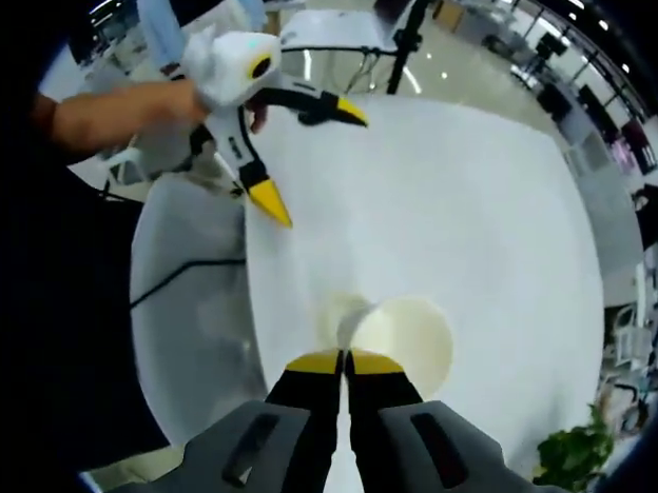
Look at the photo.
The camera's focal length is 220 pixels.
So how far away from us is point (300, 175) in this picture?
A. 39.2 centimeters
B. 18.0 centimeters
C. 8.3 centimeters
D. 3.8 centimeters

A.

So how far away from us is point (525, 333) in this picture?
A. 48.0 centimeters
B. 32.3 centimeters
C. 71.3 centimeters

B.

So how far away from us is point (519, 322) in this picture?
A. 33.0 centimeters
B. 50.1 centimeters
C. 76.2 centimeters
D. 21.7 centimeters

A.

So how far away from us is point (212, 344) in this picture?
A. 55.5 centimeters
B. 28.0 centimeters

B.

So how far away from us is point (490, 311) in this picture?
A. 33.6 centimeters
B. 73.1 centimeters

A.

